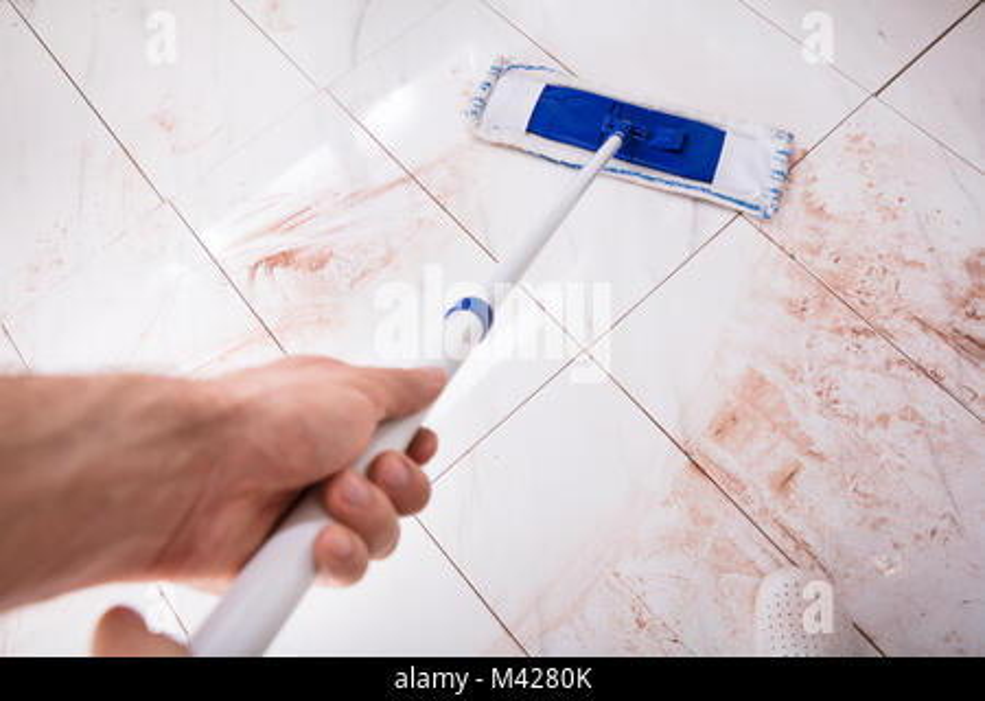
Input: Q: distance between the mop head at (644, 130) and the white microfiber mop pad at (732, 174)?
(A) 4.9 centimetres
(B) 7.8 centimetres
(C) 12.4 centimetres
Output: (C) 12.4 centimetres
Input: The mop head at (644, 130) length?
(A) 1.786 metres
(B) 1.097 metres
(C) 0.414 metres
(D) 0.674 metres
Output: (C) 0.414 metres
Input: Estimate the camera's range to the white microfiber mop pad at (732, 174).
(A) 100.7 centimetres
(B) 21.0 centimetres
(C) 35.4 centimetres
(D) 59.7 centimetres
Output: (A) 100.7 centimetres
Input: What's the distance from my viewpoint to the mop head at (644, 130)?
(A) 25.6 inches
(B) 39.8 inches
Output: (B) 39.8 inches
